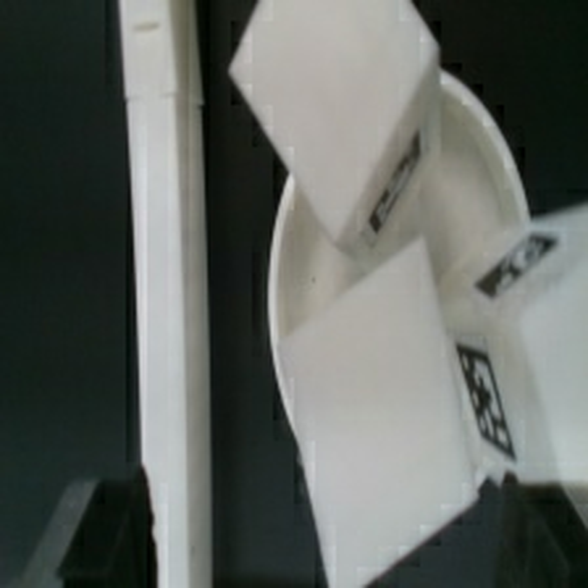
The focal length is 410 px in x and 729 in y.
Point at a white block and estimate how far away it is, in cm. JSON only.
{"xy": [379, 426], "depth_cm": 9.3}
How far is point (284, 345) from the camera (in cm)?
9.7
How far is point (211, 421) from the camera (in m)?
0.206
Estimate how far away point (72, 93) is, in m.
0.205
